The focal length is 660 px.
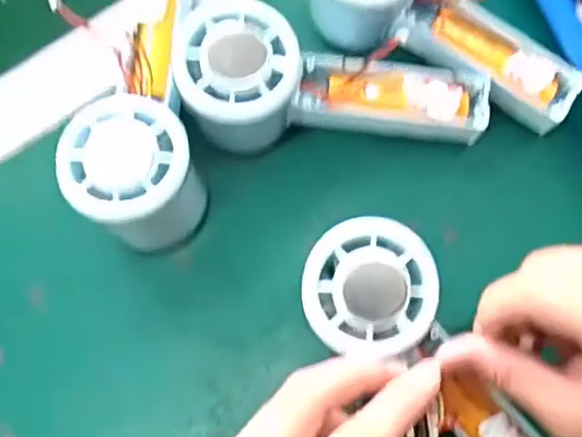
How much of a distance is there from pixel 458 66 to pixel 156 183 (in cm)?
15.6

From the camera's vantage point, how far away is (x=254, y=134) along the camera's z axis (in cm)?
34.5

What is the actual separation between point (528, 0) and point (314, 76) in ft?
0.39

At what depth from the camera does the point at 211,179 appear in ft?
1.14

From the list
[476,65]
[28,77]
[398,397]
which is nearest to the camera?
[398,397]

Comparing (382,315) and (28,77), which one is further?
(28,77)

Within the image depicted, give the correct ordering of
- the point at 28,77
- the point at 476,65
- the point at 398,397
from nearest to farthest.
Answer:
the point at 398,397 < the point at 476,65 < the point at 28,77

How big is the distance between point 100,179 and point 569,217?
0.764ft

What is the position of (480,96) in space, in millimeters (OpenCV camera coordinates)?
(94, -60, 321)

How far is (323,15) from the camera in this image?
0.37 metres

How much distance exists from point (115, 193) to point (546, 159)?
0.21 m

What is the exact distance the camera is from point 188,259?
35.0 cm

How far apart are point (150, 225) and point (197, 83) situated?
0.252 feet

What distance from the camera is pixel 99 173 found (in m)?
0.30

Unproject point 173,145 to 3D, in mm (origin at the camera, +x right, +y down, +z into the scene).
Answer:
(-52, -33, 298)

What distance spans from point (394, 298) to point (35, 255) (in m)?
0.19

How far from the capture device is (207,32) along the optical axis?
0.30 metres

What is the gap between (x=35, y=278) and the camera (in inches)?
13.85

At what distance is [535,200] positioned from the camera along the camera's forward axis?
342 millimetres

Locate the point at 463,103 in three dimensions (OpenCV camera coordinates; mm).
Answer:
(85, -57, 322)

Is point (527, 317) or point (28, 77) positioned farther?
point (28, 77)

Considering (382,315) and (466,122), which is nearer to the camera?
(382,315)

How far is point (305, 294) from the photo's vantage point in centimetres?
27.9
